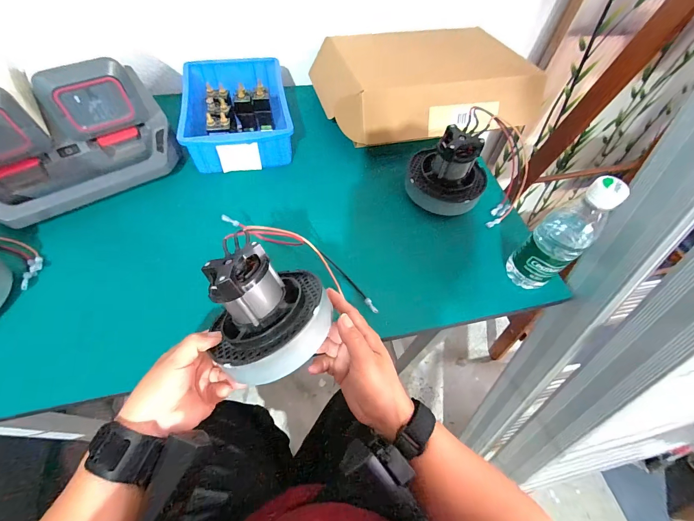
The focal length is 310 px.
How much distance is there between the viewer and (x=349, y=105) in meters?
0.527

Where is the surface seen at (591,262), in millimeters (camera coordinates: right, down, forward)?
(334, 3, 428)

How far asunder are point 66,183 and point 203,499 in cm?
50.0

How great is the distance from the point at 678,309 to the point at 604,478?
1.025 meters

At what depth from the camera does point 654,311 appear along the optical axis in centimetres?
35.6

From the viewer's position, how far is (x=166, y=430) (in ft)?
0.909

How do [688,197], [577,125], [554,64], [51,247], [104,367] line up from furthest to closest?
[554,64]
[577,125]
[104,367]
[51,247]
[688,197]

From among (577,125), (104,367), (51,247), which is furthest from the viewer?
(577,125)

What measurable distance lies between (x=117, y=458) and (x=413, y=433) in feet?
0.810

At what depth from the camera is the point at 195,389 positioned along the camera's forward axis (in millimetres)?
317

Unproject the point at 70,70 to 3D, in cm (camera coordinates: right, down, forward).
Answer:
(-36.1, -24.8, 40.9)

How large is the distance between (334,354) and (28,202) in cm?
48.3

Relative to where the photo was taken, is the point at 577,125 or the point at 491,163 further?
the point at 491,163

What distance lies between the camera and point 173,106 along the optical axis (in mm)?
540

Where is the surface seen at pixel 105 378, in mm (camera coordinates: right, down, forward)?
(-422, 205, 546)

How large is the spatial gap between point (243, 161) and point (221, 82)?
0.210m

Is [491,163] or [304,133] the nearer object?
[304,133]

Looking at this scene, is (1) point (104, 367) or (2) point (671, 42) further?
(2) point (671, 42)

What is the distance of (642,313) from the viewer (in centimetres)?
36.9

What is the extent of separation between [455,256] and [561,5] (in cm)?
71.3

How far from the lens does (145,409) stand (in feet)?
0.894

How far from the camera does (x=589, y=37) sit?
76.4 centimetres

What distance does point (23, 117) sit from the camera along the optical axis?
40.0 cm
